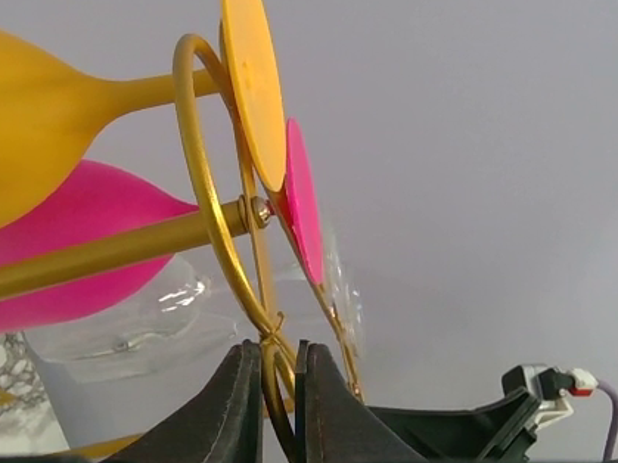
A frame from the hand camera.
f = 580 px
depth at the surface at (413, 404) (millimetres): 602
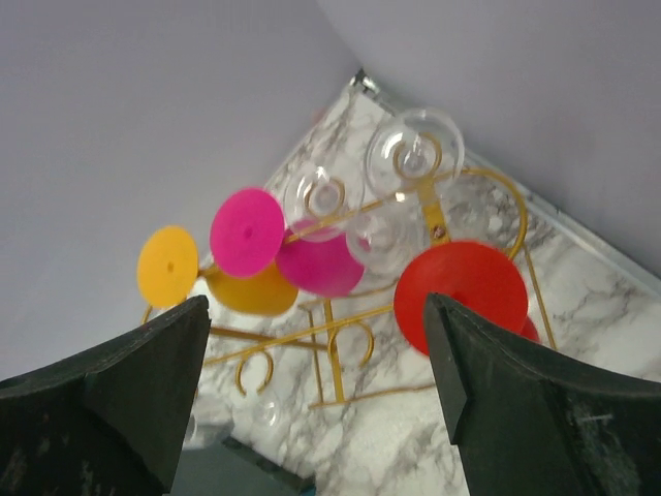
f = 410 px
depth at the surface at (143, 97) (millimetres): 545
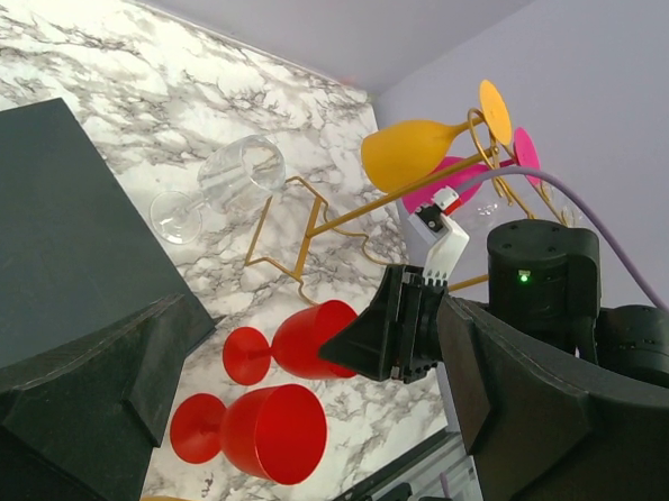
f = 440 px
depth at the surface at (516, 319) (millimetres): 304
